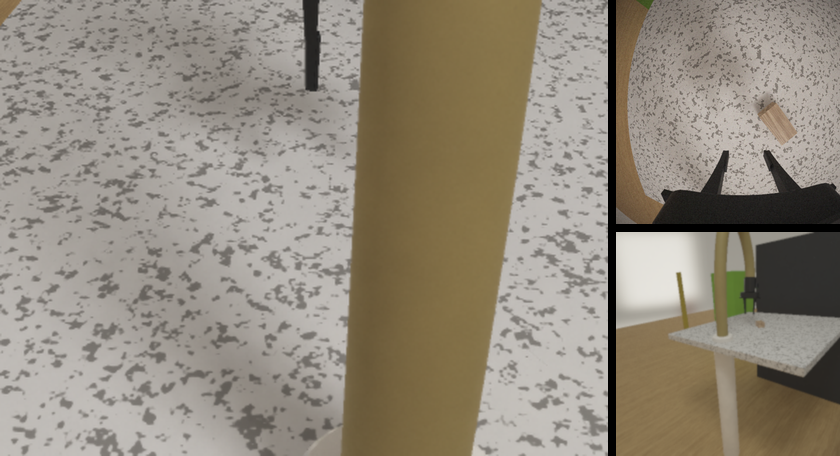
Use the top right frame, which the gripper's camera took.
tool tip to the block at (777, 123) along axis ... 4 centimeters
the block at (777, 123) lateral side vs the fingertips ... Right
